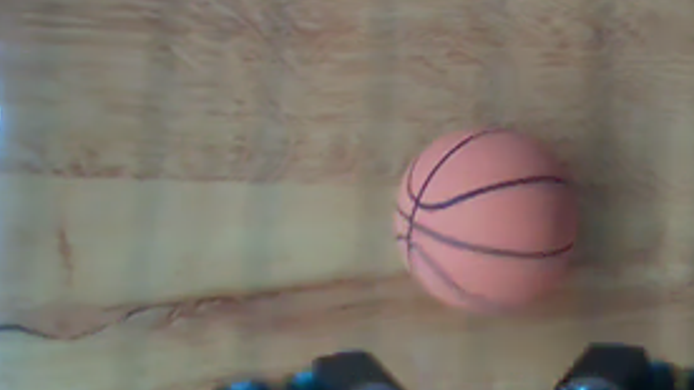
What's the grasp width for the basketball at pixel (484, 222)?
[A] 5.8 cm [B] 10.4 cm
[A]
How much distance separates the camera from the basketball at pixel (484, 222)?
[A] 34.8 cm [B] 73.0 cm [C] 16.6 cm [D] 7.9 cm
[A]
